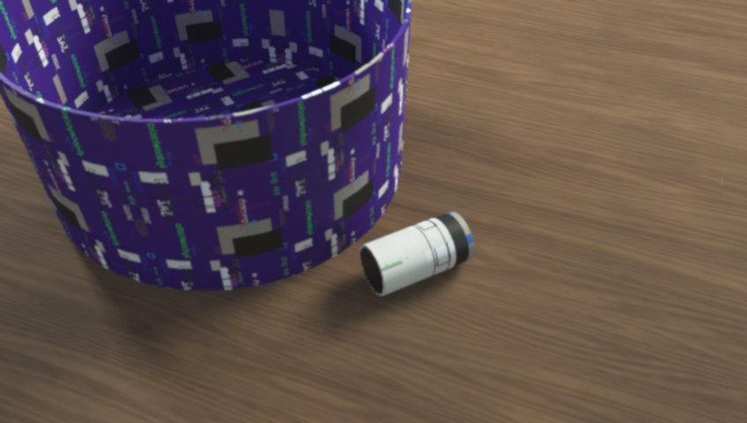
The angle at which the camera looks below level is 45 degrees.
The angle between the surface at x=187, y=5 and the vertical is 0 degrees.
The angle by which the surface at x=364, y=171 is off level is 90 degrees.
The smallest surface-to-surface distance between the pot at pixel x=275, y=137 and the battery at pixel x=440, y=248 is 0.015m.
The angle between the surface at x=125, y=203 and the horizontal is 90 degrees.
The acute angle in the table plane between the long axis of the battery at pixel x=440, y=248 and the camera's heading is 62 degrees.
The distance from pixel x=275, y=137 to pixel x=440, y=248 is 0.098m.
